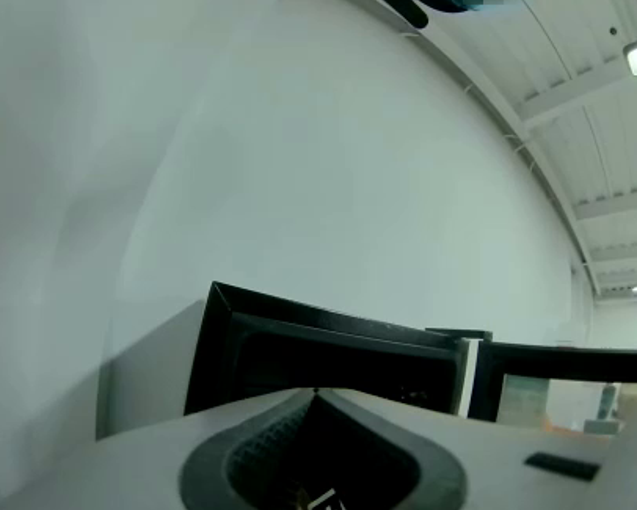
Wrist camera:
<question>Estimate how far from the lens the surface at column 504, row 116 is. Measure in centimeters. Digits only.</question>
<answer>166.1</answer>
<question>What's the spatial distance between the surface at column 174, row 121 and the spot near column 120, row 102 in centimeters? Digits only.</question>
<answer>14.5</answer>
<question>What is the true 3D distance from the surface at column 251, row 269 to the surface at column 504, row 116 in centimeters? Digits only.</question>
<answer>248.9</answer>
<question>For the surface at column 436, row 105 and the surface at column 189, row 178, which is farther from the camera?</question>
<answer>surface at column 436, row 105</answer>
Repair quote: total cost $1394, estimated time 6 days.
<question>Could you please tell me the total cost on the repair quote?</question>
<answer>The total cost on the repair quote is $1394.</answer>
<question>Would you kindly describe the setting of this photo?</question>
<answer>It appears to be an indoor space with tall, pale walls and a white ceiling with exposed beams.</answer>
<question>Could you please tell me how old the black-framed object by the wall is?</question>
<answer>I'm afraid the photo doesn't show how old it is.</answer>
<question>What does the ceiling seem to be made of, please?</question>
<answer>The ceiling seems to be made of white-painted metal panels and beams.</answer>
